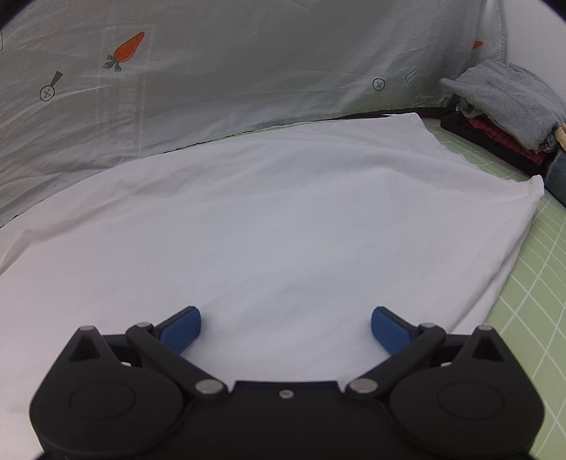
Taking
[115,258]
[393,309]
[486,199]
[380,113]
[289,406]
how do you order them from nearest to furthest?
[289,406] → [393,309] → [115,258] → [486,199] → [380,113]

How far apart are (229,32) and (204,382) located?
431 mm

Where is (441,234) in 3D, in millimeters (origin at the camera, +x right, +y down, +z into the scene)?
(125, -9, 192)

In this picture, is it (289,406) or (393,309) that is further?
(393,309)

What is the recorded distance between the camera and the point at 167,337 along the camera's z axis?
9.3 cm

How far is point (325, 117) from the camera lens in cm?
45.4

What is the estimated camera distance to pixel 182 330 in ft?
0.35

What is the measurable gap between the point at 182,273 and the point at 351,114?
0.45 metres

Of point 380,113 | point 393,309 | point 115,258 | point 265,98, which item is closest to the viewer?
point 393,309

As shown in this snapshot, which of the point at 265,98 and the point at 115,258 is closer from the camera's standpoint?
the point at 115,258

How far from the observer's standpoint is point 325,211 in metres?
0.21

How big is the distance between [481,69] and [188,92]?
608 mm

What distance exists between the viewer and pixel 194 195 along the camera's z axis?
22.9 cm

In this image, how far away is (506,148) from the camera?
388 millimetres

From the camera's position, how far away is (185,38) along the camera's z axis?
10.68 inches

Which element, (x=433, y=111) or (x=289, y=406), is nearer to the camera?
(x=289, y=406)

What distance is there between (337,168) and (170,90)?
291 mm

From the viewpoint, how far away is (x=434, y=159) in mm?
243

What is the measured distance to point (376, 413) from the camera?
0.151 ft

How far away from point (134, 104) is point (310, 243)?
1.148 ft

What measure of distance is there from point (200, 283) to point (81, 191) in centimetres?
21.5

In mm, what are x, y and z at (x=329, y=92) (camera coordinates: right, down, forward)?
(74, -289, 432)

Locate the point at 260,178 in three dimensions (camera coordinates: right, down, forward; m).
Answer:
(-0.028, -0.062, 0.236)
